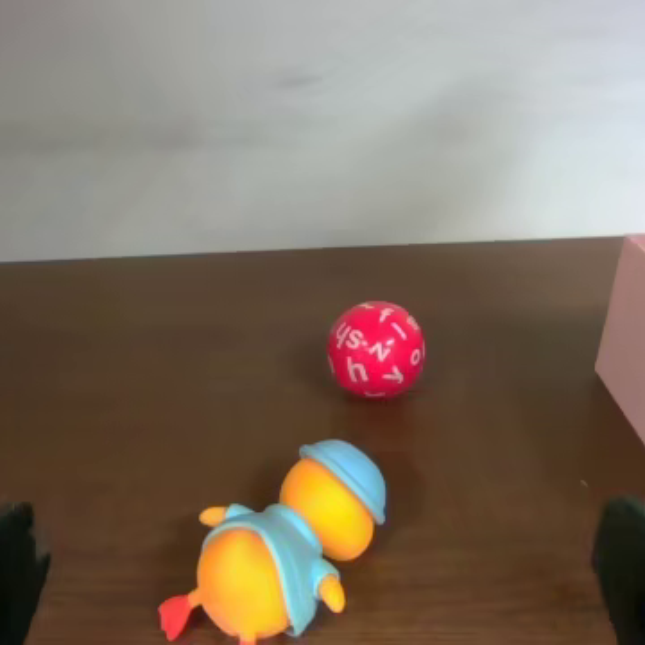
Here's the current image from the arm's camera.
(1) What's the actual width across the red ball? Measure in centimeters.
Solution: Approximately 6.2 centimetres
